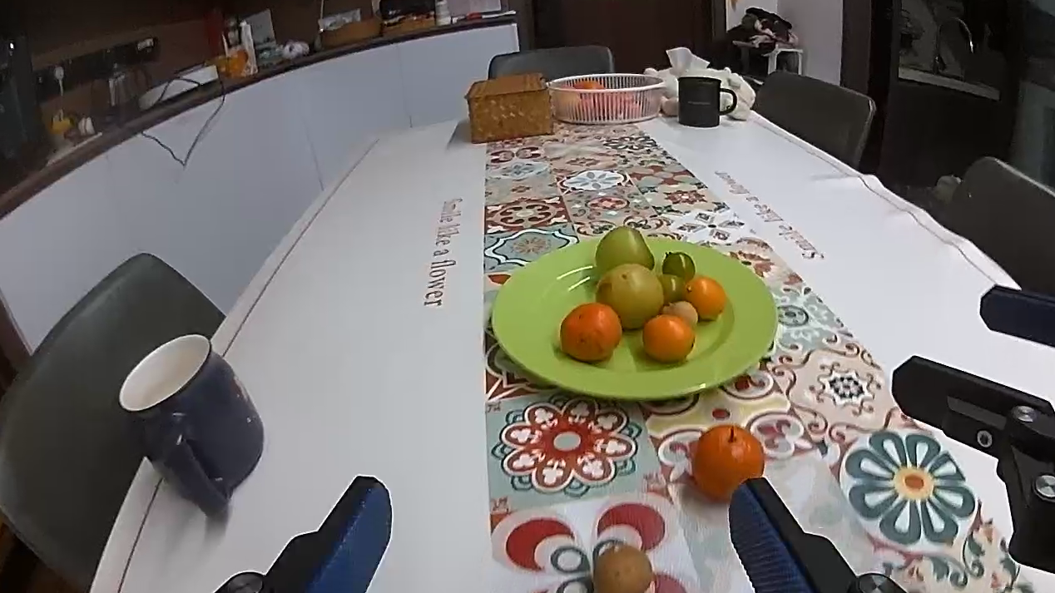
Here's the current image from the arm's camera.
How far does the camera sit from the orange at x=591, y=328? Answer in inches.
13.3 in.
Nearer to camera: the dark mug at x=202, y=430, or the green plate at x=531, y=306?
The dark mug, by the look of it.
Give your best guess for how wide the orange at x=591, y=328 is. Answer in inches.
Maybe 1.6 in.
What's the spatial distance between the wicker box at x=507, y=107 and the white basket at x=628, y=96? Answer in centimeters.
~23.8 cm
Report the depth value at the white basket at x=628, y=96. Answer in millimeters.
The camera is 911 mm from the white basket at x=628, y=96.
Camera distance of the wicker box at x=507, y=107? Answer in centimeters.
It's roughly 87.8 cm from the lens.
